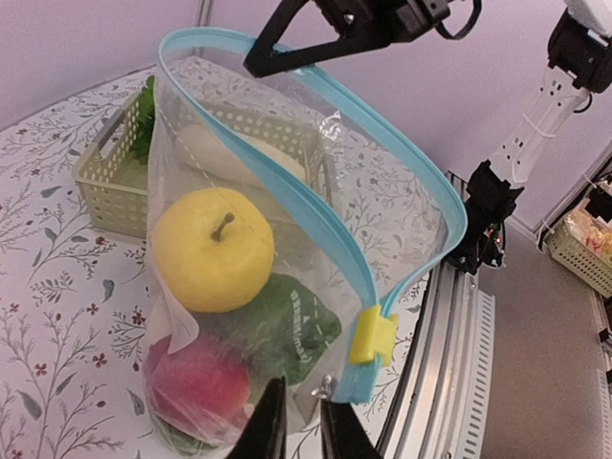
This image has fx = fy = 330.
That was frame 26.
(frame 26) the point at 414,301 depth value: 413mm.
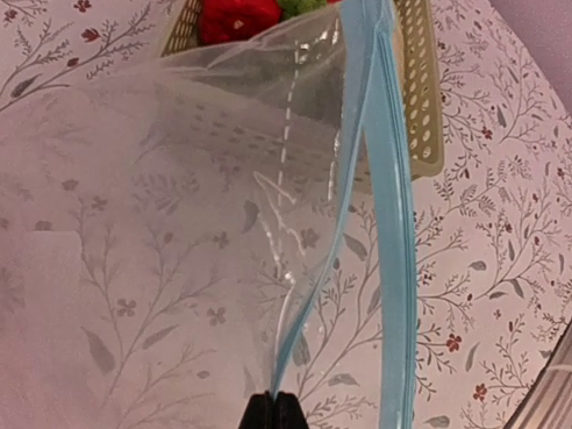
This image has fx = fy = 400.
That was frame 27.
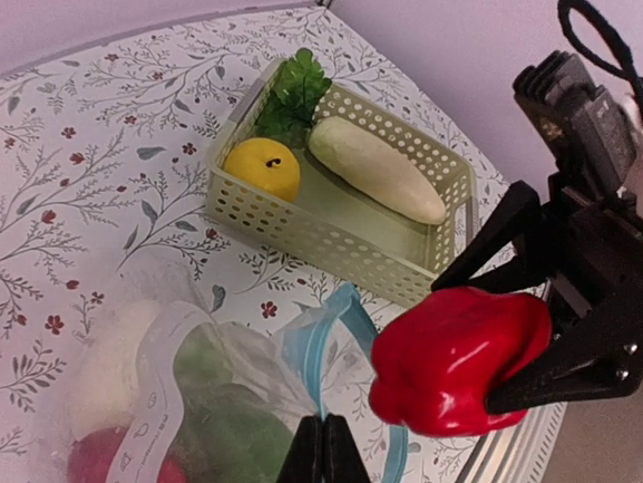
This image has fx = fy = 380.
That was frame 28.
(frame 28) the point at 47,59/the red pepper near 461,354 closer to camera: The red pepper near 461,354.
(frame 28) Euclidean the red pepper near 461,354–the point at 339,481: 83mm.
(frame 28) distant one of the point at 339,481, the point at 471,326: The point at 471,326.
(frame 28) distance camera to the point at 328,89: 439mm.
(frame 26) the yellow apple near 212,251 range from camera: 174mm.
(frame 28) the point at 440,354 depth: 133mm.
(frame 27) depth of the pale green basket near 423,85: 308mm.
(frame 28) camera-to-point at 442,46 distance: 677mm.
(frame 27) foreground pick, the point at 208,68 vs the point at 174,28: The point at 174,28.
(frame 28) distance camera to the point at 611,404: 518mm.
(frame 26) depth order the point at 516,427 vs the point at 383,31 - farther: The point at 516,427.
